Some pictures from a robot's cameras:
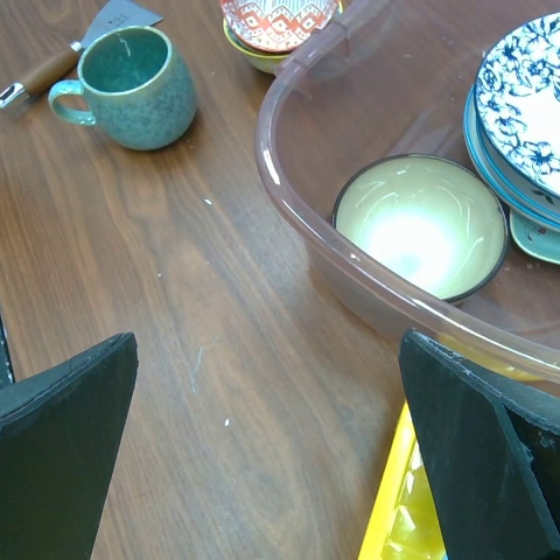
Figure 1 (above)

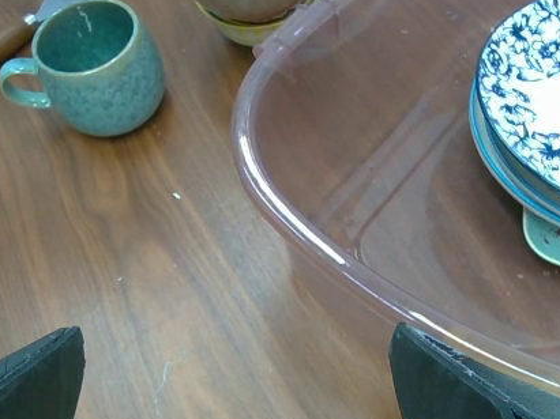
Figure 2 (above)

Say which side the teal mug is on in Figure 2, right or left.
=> Left
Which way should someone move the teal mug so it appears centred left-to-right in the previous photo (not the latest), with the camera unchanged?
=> Right
